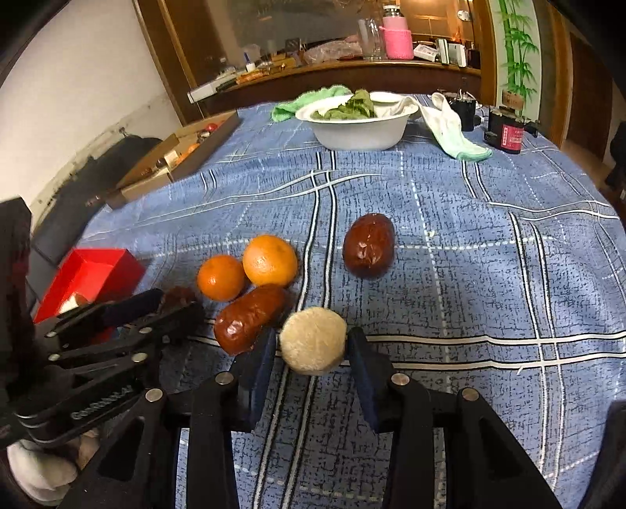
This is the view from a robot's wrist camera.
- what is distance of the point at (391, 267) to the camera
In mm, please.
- 152 mm
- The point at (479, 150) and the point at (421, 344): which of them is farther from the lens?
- the point at (479, 150)
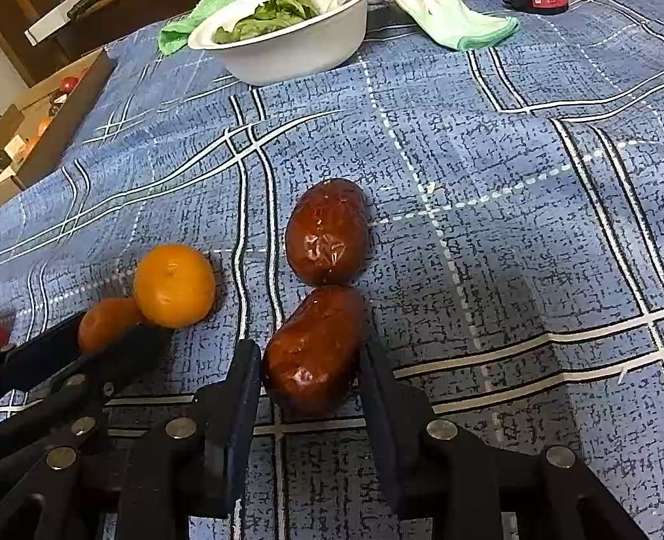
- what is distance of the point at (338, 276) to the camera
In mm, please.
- 148 mm
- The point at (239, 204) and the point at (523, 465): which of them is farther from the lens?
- the point at (239, 204)
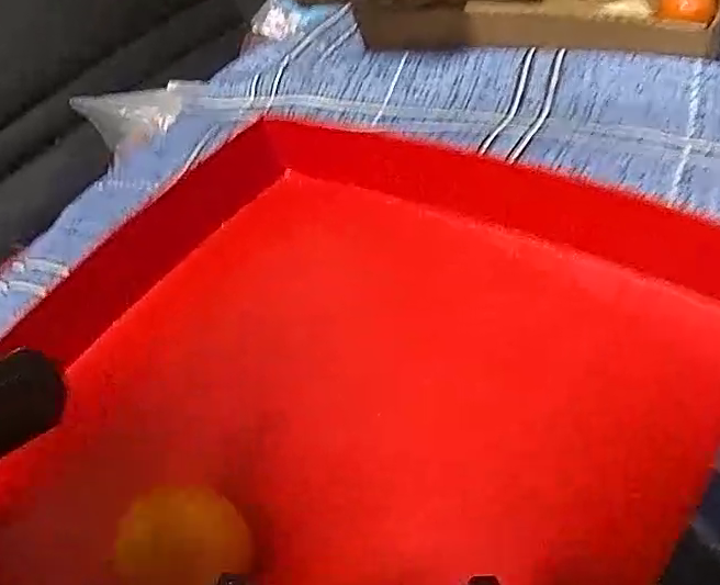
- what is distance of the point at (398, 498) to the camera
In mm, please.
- 182 mm
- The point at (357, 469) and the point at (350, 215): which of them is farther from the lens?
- the point at (350, 215)
